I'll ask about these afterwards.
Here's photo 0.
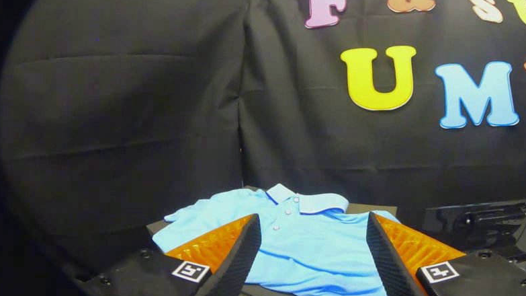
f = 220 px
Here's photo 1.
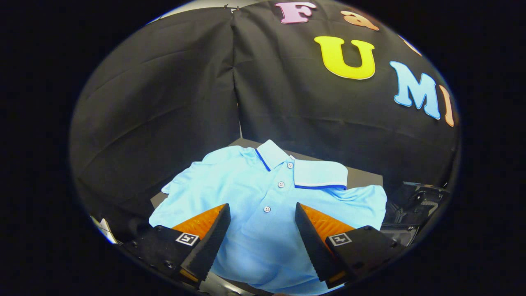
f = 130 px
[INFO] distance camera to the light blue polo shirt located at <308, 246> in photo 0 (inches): 10.1
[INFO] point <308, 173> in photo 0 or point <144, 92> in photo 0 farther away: point <308, 173> in photo 0
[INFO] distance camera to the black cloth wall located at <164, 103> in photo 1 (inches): 19.0
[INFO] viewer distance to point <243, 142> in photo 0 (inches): 40.5
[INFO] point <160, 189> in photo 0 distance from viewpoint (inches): 32.9
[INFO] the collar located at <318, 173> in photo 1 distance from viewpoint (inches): 7.4
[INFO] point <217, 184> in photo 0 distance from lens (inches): 39.1
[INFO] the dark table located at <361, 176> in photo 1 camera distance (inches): 8.4
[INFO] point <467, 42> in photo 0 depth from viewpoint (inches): 19.7
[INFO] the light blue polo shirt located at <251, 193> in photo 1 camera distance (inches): 7.2
